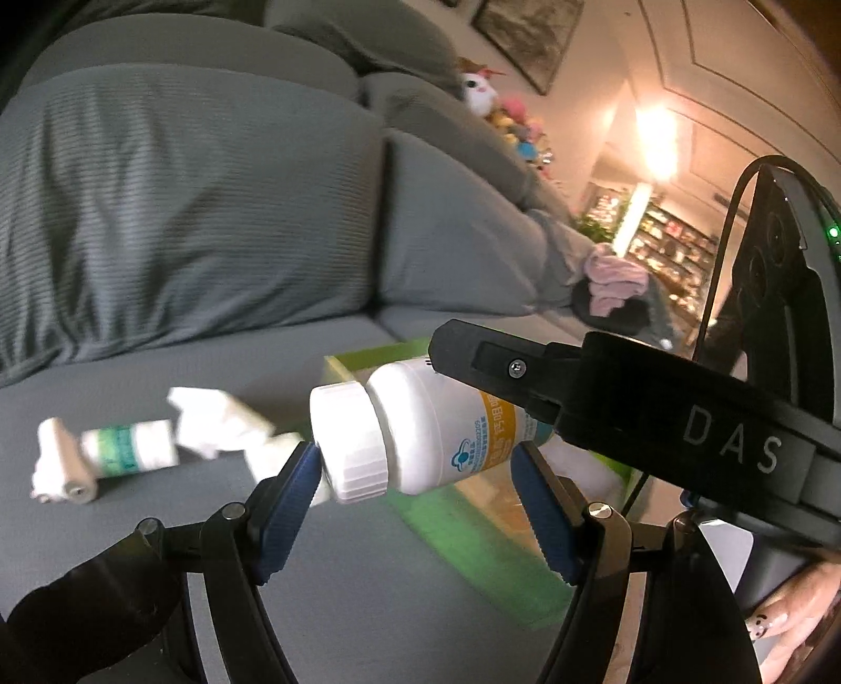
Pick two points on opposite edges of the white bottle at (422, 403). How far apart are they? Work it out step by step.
True size ≈ 4.6 cm
Opposite edges: (408, 360), (448, 483)
Size in pixels = √((448 − 408)² + (483 − 360)²) = 129 px
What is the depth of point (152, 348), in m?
0.275
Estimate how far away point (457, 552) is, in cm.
19.8
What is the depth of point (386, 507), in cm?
23.9
